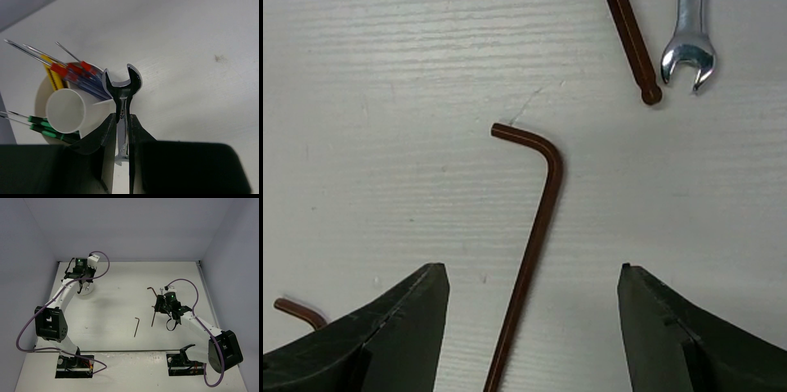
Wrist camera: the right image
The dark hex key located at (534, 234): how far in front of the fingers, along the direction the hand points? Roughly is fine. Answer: 5cm
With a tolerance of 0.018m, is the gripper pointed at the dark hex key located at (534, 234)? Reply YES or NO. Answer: NO
